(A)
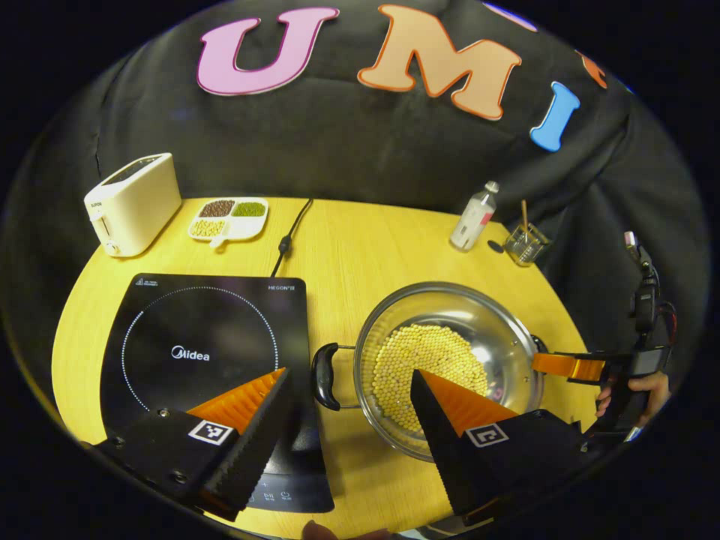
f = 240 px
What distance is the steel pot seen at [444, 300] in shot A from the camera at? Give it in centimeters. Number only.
30.5
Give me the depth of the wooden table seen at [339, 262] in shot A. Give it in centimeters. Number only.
40.3
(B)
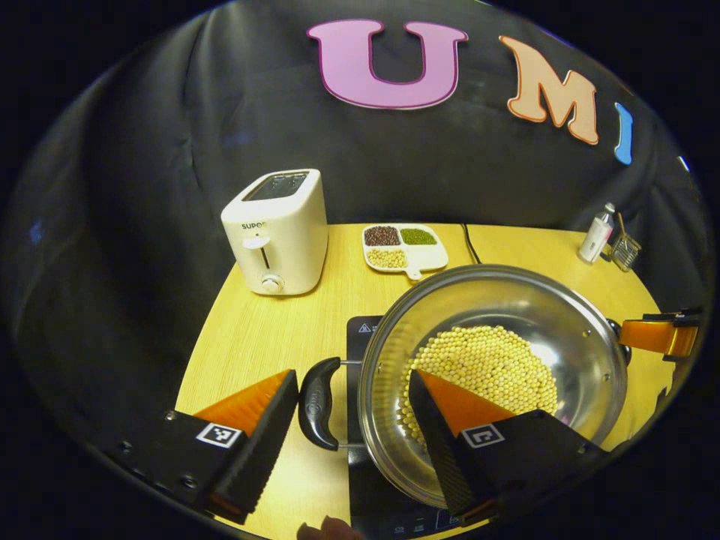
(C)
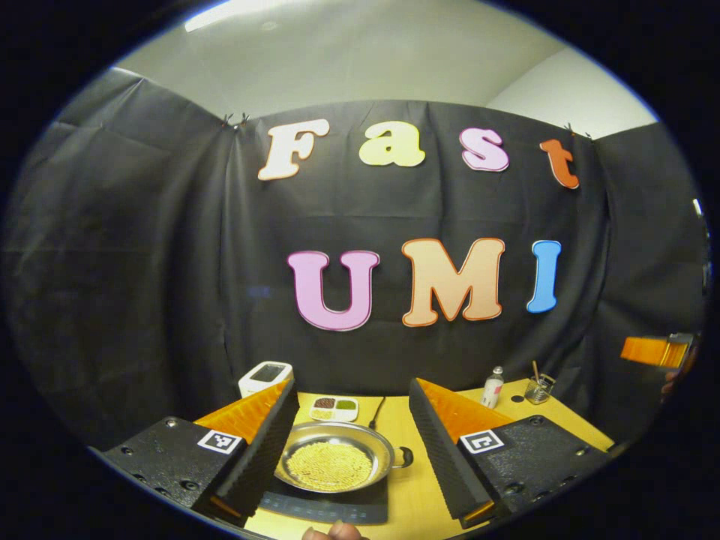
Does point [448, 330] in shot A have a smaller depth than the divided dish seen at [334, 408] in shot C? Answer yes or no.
Yes.
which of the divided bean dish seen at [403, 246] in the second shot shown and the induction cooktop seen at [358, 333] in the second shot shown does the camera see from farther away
divided bean dish
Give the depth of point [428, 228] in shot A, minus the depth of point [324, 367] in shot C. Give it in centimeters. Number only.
-23.8
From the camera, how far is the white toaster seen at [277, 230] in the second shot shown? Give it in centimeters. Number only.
28.3
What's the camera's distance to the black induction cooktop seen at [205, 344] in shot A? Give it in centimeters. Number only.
19.6
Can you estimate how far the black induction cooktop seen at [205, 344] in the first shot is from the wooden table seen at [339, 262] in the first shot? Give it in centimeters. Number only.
26.1
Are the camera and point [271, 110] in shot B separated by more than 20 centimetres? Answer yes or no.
Yes.
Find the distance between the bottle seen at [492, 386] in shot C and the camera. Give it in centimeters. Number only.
55.4
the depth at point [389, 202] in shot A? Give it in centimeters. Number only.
58.8
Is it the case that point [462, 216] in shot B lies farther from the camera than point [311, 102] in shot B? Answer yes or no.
Yes.
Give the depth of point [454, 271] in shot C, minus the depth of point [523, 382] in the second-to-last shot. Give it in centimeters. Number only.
51.1
